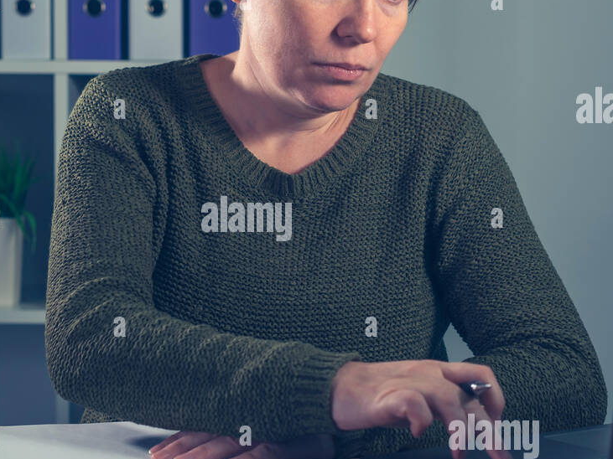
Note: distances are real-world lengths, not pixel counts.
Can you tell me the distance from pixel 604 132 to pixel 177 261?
1.33 m

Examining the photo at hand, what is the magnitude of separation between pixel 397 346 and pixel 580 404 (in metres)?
0.25

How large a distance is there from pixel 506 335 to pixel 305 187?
31 cm

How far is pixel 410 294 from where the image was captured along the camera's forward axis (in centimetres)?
117

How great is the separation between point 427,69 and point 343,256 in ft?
3.53

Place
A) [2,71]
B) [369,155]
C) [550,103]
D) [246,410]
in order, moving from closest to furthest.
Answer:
[246,410], [369,155], [2,71], [550,103]

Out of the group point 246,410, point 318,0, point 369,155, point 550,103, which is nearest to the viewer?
point 246,410

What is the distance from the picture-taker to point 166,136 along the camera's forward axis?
45.5 inches

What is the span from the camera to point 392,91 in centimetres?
127

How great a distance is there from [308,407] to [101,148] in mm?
468

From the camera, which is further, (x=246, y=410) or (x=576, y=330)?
(x=576, y=330)

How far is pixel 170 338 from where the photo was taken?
84 centimetres

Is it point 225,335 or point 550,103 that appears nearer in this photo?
point 225,335

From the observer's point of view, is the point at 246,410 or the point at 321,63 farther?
the point at 321,63

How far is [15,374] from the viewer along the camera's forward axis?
213 cm

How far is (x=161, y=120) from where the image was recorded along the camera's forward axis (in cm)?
116

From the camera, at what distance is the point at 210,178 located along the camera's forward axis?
115cm

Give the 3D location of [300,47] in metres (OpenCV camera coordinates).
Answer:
(-0.01, -0.21, 1.04)

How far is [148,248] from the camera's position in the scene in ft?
3.48

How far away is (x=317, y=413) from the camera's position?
768 millimetres

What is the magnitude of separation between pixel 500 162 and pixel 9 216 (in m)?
1.00

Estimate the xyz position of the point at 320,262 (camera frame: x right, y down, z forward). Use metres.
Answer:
(0.02, 0.04, 1.15)

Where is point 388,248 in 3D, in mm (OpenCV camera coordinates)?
(105, 24, 1175)
